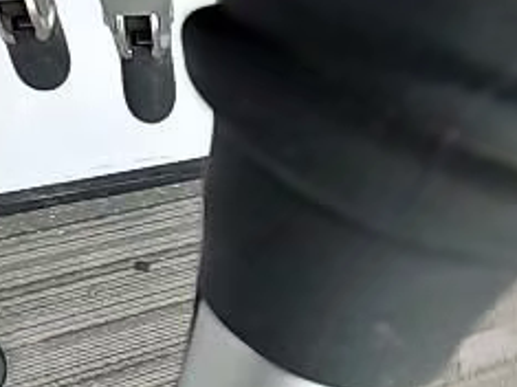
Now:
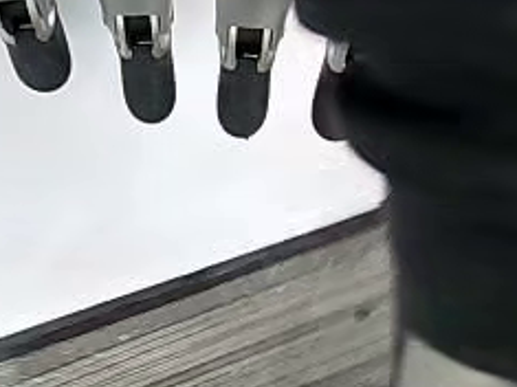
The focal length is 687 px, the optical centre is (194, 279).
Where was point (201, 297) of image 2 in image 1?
out of view
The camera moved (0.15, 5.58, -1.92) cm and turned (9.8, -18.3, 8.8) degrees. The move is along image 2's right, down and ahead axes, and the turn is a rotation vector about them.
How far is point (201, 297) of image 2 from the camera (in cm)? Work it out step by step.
In image 1: out of view, so can't triangulate
Depth ~ 61.7 cm
